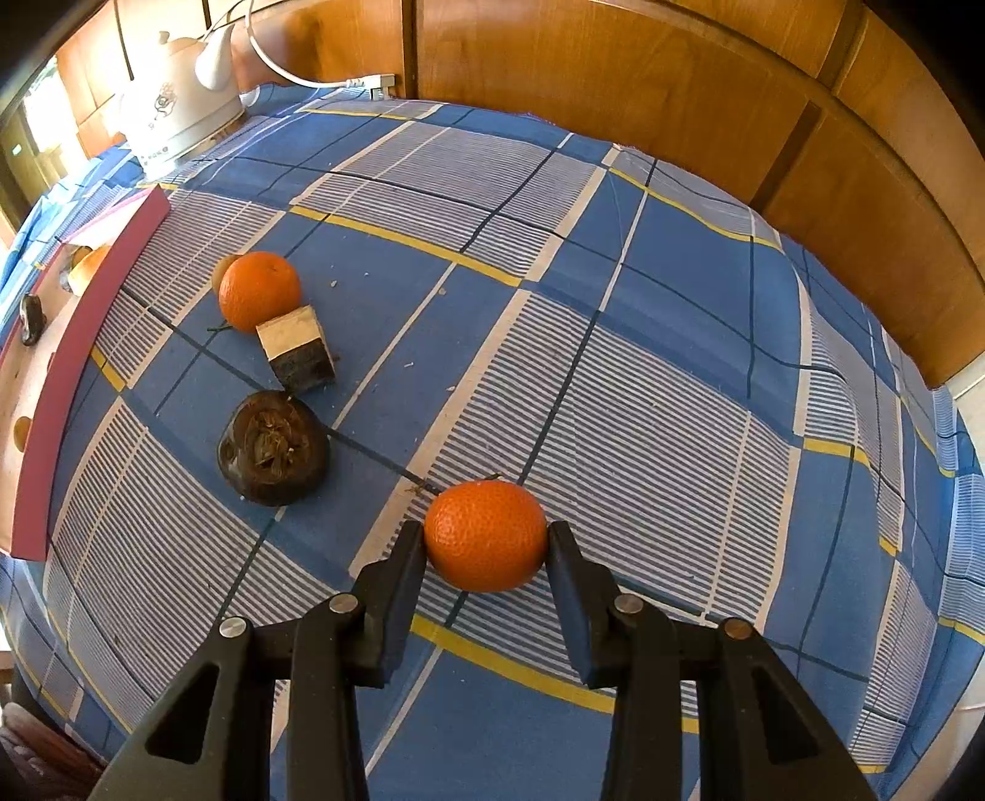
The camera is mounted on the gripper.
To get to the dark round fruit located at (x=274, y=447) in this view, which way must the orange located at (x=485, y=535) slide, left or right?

left

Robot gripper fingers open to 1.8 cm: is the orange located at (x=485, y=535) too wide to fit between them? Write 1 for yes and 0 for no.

1

